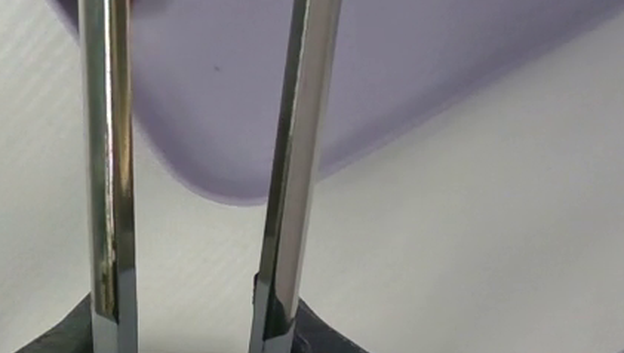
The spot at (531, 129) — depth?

9.6 inches.

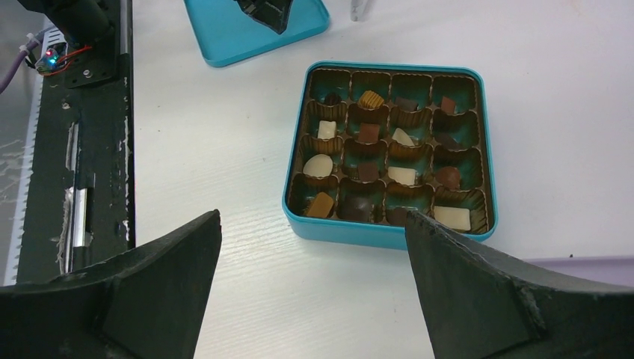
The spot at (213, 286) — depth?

12.3 inches.

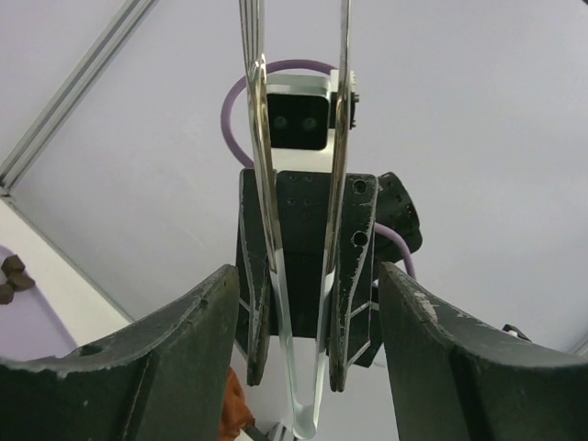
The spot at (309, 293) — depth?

9.3 inches.

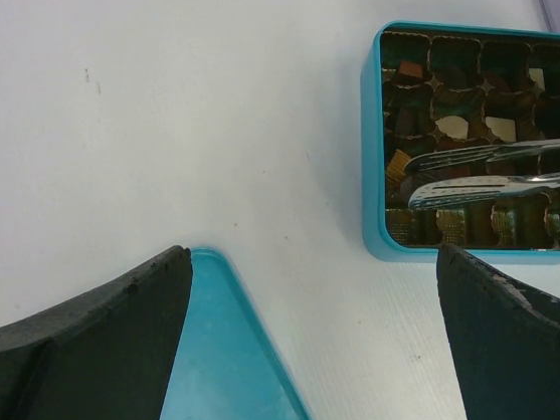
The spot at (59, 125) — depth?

14.4 inches.

